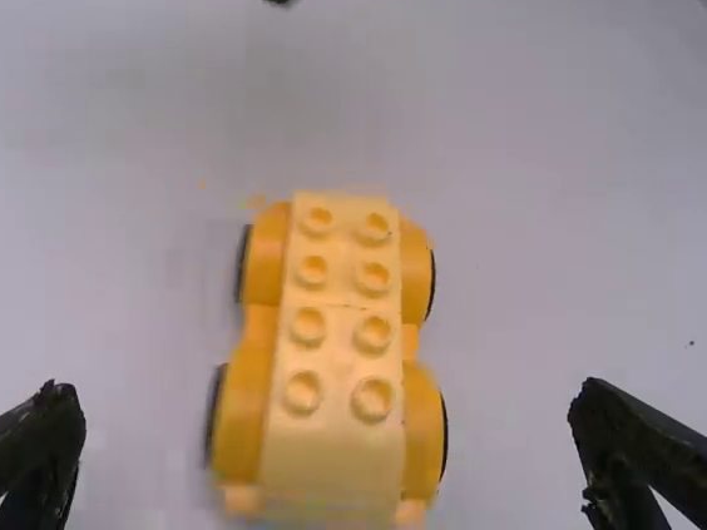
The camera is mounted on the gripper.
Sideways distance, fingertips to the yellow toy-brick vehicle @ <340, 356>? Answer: 0.5 centimetres right, more or less.
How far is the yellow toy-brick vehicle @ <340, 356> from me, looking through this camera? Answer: Looks like 11.5 centimetres.
